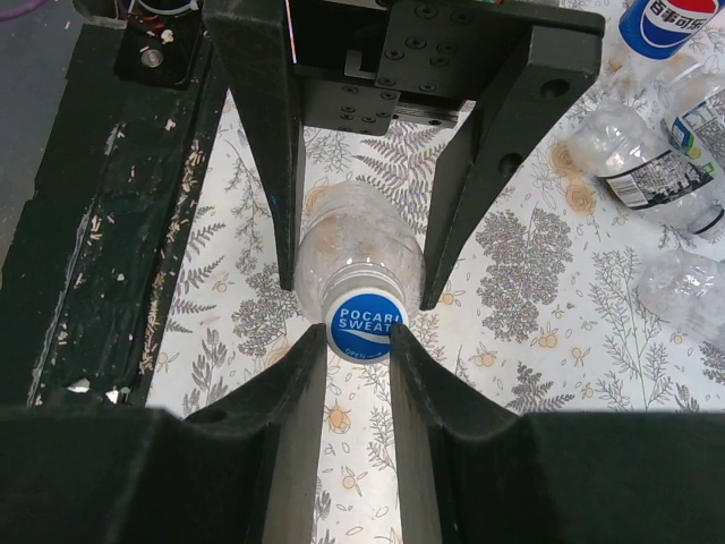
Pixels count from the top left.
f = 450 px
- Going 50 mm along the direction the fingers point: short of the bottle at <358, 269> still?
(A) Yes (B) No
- B
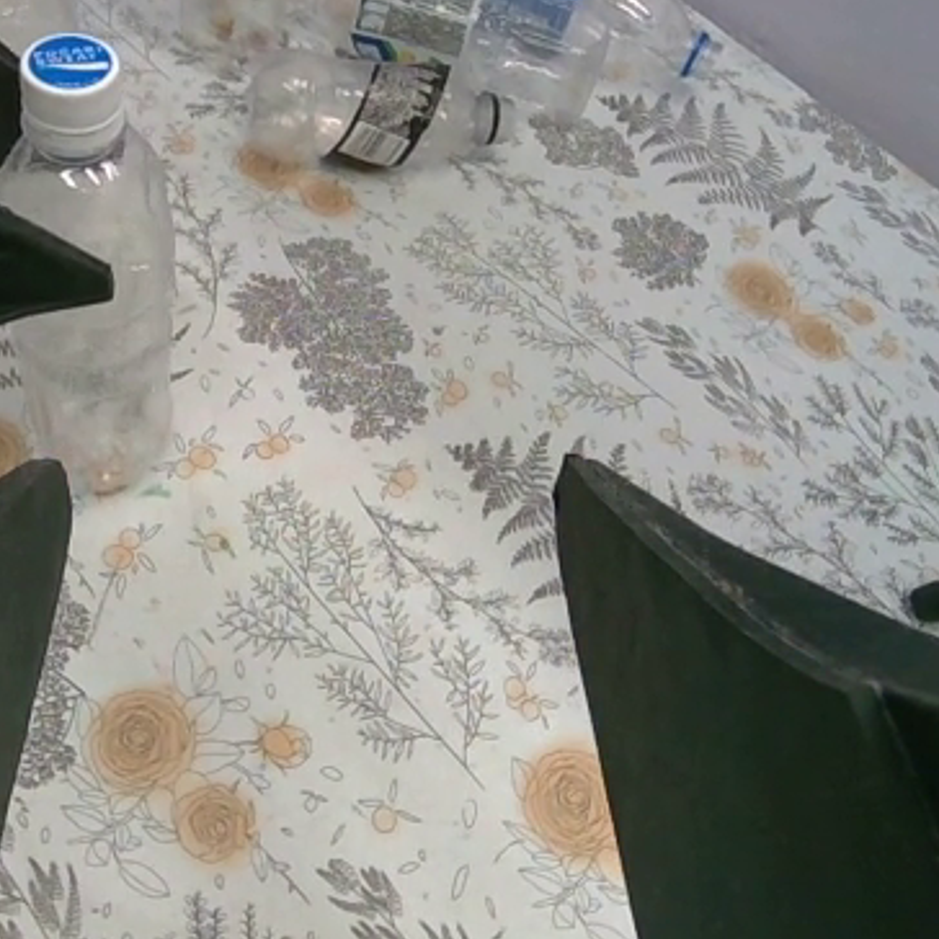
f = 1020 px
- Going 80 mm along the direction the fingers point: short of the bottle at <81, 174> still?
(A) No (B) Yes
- B
